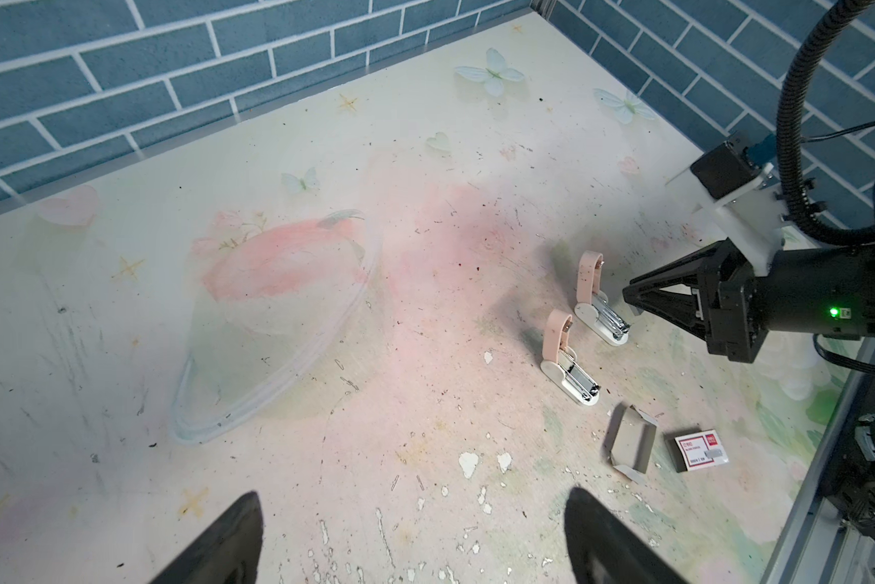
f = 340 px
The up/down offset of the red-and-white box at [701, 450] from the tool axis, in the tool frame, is 189 millimetres down.
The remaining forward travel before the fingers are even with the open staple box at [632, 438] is 193 millimetres.
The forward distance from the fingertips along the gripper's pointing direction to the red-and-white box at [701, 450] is 183 millimetres.
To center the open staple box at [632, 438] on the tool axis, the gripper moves 231 millimetres right and 184 millimetres down.
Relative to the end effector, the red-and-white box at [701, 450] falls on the right.
